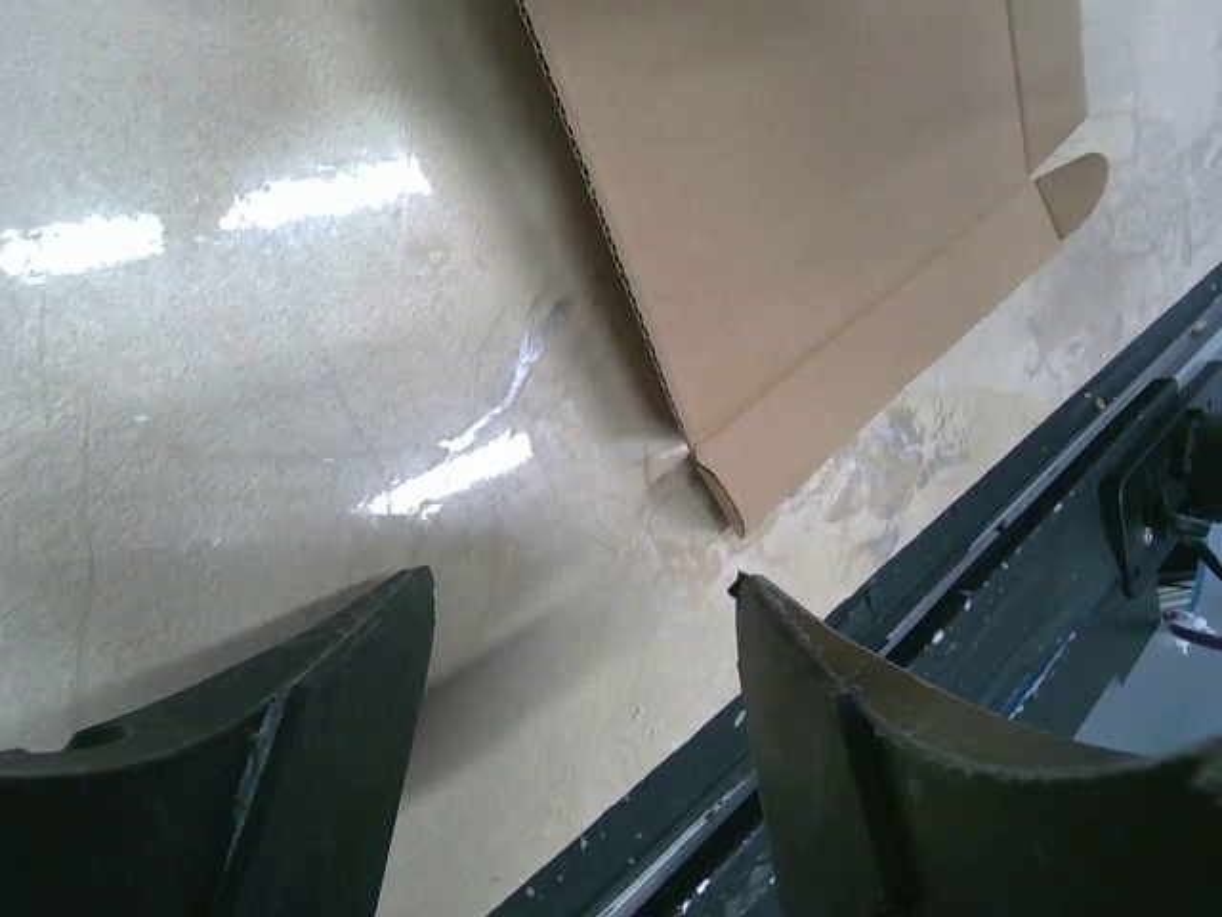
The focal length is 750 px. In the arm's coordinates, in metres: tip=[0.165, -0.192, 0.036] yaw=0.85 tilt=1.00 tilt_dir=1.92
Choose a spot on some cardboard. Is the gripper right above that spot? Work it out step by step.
Cardboard: pixel (821, 201)
Where the gripper would land: (512, 569)
Offset right in the image: about 0.104 m
Offset up in the image: about 0.105 m
Image right, in the arm's axes = (cos(yaw), sin(yaw)) = (cos(0.85), sin(0.85)) = (0.660, 0.751)
Image up, in the arm's axes = (-sin(yaw), cos(yaw)) = (-0.751, 0.660)
Move = offset right * image right + offset up * image up = 0.104 * (0.660, 0.751) + 0.105 * (-0.751, 0.660) = (-0.010, 0.147) m
Target = tip + move = (0.165, -0.192) + (-0.010, 0.147) = (0.155, -0.045) m
Length of the move = sqrt((-0.010)^2 + 0.147^2) = 0.147 m
Lined up (within 0.02 m)? 0.147 >= 0.02, so no
